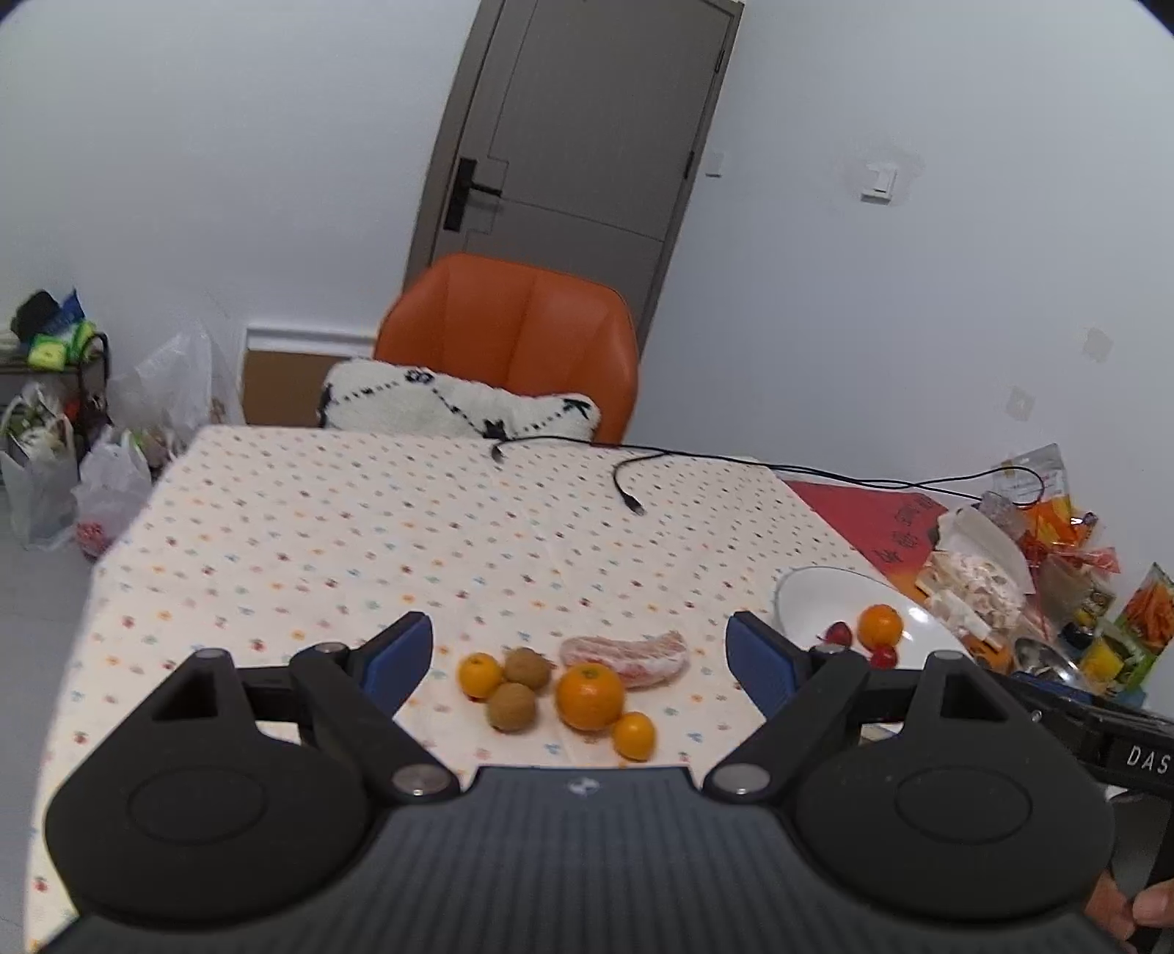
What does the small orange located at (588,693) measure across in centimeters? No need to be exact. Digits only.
4

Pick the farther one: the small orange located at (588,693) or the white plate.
white plate

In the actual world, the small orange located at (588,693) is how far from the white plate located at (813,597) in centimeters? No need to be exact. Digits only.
24

